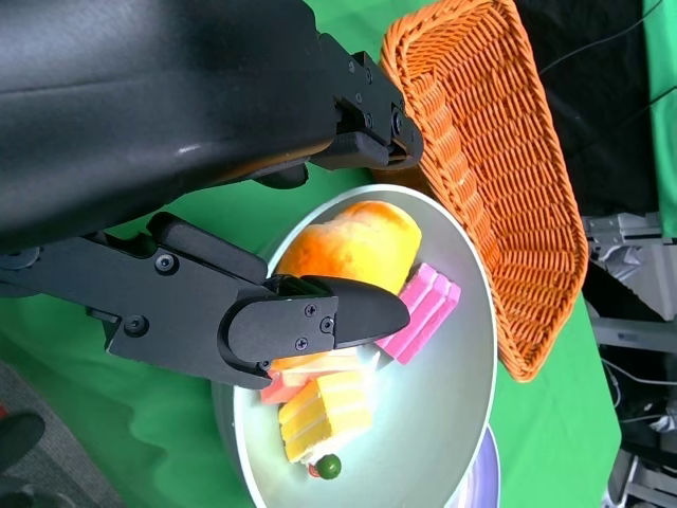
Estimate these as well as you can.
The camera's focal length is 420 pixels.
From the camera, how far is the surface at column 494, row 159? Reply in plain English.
Depth: 407 mm.
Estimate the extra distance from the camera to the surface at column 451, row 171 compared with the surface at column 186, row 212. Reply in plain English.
Looks like 147 mm.
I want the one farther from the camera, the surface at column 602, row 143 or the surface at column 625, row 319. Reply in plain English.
The surface at column 625, row 319 is further.
